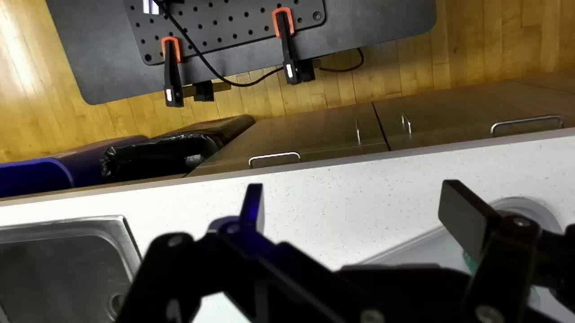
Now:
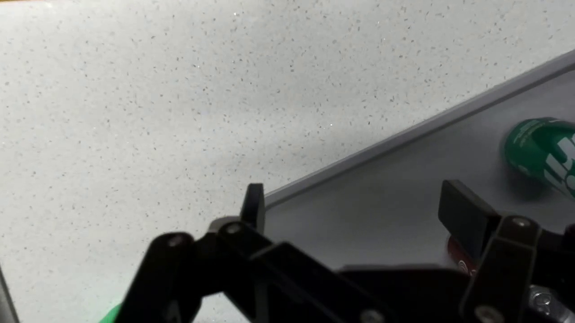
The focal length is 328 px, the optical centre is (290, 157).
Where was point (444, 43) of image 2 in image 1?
[415, 196]
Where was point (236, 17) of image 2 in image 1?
[288, 188]
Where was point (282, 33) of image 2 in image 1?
[315, 195]
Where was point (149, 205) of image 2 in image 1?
hidden
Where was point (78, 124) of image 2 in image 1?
hidden
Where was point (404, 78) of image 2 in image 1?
[393, 216]
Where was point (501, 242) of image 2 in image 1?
on the gripper
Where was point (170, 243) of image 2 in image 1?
on the gripper
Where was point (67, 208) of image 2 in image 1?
hidden
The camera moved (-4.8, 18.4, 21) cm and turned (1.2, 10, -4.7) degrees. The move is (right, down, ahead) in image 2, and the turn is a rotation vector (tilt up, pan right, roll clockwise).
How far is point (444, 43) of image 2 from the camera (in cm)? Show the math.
Match in image 1: (415, 196)
Lens distortion: small
Corrected for the turn = (415, 196) rotated by (-1.2, -10, 4.7) degrees = (350, 208)
Disparity in y = 208 - 43 = 165 px
Pixels from centre = 208 - 157 = 51 px
Depth = (focal length × move down - pixels from centre × move ahead) / disparity = (328 × 18.4 - 51 × 21) / 165 = (6035.2 - 1071) / 165 = 4964.2 / 165 = 30.1 cm
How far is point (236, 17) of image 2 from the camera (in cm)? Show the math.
Match in image 1: (288, 188)
Lens distortion: small
Corrected for the turn = (288, 188) rotated by (-1.2, -10, 4.7) degrees = (227, 193)
Disparity in y = 193 - 17 = 176 px
Pixels from centre = 193 - 157 = 36 px
Depth = (focal length × move down - pixels from centre × move ahead) / disparity = (328 × 18.4 - 36 × 21) / 176 = (6035.2 - 756) / 176 = 5279.2 / 176 = 30.0 cm
